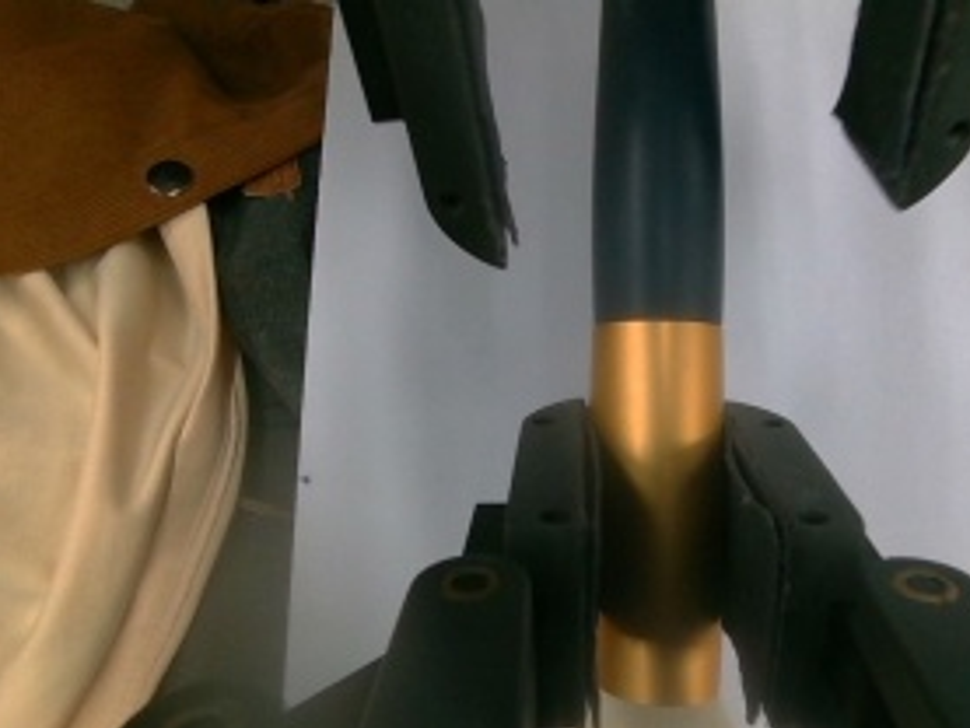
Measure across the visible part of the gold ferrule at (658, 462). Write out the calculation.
True span: about 4.0 cm
Endpoints: (658, 323), (658, 701)
Span in the image = 701 - 323 = 378 px
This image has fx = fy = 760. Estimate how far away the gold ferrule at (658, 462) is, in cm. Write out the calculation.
Distance = focal length * true span / span in the image = 760 * 4.0 / 378 = 8.0 cm
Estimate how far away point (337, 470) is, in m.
0.178
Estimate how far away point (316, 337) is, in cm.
18.3
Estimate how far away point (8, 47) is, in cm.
27.6
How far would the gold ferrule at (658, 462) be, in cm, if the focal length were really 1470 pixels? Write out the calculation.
Distance = focal length * true span / span in the image = 1470 * 4.0 / 378 = 15.6 cm
